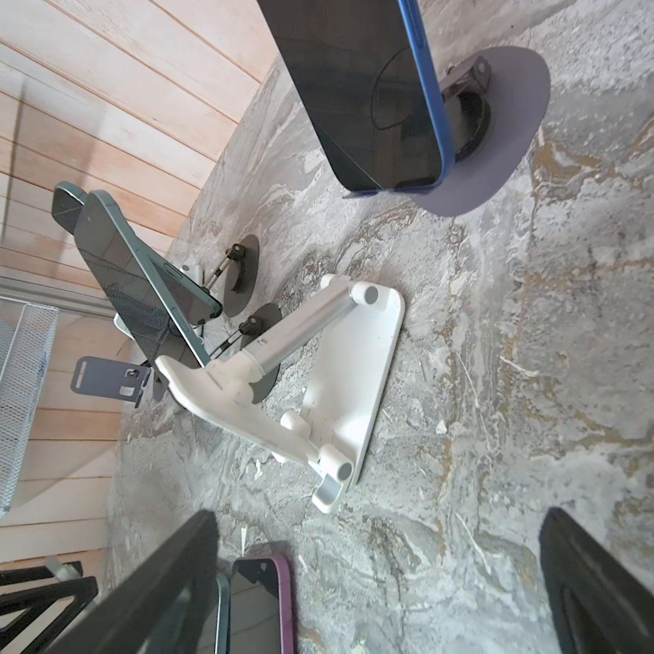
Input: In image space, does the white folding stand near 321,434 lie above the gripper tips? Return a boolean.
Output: True.
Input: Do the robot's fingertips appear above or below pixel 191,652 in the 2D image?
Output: Above.
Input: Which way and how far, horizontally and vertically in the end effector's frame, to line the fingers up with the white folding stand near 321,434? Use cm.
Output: 3.2 centimetres to the left, 7.1 centimetres down.
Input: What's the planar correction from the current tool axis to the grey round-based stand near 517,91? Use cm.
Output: 6.9 centimetres to the right, 10.0 centimetres up.
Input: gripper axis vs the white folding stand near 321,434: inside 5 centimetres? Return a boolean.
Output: False
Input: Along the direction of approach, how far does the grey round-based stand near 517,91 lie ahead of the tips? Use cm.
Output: 13.9 centimetres.
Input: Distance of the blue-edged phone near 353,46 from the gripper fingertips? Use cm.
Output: 14.4 centimetres.
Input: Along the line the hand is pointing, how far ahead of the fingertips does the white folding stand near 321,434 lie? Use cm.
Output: 10.8 centimetres.
